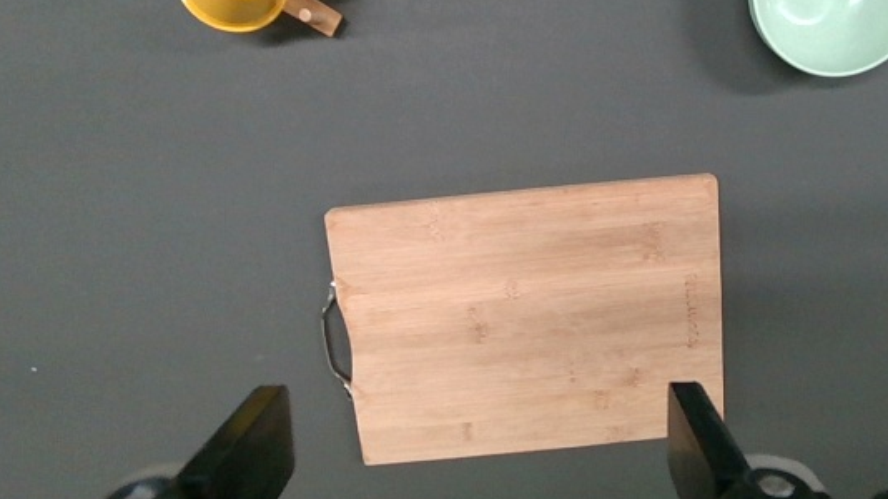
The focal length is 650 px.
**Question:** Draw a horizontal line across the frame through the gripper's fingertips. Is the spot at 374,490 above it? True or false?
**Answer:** False.

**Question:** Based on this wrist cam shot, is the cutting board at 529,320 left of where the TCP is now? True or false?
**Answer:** false

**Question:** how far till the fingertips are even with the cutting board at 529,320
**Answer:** Roughly 15.2 in.

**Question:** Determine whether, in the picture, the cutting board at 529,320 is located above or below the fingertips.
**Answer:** Above.

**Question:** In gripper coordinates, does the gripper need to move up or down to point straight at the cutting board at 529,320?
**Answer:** Down.

